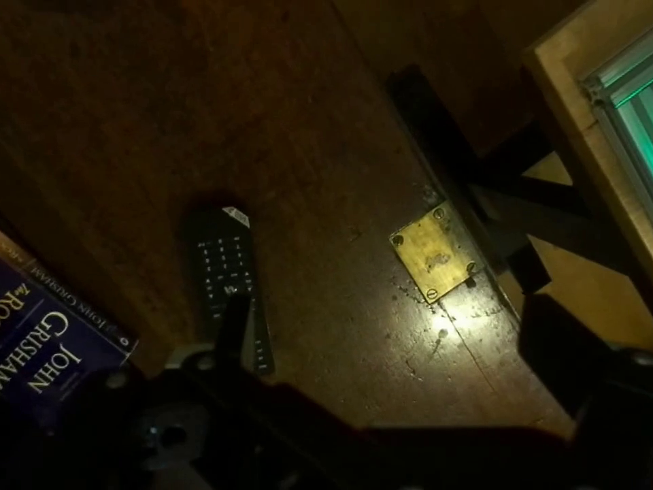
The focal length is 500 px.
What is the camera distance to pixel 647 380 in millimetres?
110

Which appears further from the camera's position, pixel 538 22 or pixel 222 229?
pixel 538 22

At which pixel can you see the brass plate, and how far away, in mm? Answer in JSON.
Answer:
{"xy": [436, 254], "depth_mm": 480}

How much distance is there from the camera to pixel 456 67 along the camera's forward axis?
117.2 centimetres

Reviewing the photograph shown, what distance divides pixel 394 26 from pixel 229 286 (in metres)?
0.910

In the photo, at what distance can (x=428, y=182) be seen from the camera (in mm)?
464

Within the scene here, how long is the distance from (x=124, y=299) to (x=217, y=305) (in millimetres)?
89

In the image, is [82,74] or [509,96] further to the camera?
[509,96]

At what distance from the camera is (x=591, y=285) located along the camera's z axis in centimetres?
120.1

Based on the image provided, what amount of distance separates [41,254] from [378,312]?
311 mm

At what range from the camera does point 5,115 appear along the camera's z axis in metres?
0.398

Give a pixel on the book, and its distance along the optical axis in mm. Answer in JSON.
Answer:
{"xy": [4, 314], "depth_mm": 401}

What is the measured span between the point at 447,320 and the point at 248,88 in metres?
0.286

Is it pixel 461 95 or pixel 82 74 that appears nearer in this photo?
pixel 82 74

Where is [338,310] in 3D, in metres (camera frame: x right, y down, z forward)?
(0.011, 0.063, 0.477)

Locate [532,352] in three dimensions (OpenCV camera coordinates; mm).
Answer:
(62, 33, 155)

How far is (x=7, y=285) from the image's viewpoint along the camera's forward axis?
39.5 centimetres

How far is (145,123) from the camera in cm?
41.5

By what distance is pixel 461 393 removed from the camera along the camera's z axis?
1.690 feet
